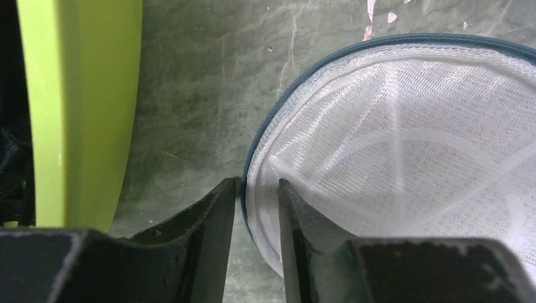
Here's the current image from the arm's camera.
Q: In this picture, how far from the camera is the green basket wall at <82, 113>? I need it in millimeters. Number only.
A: 74
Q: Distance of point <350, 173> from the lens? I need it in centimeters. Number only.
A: 14.0
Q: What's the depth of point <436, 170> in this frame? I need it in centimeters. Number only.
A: 13.3
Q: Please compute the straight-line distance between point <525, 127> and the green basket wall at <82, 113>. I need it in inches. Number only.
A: 6.8
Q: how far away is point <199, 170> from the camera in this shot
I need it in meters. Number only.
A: 0.157
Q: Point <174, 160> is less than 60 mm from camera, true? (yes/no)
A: No
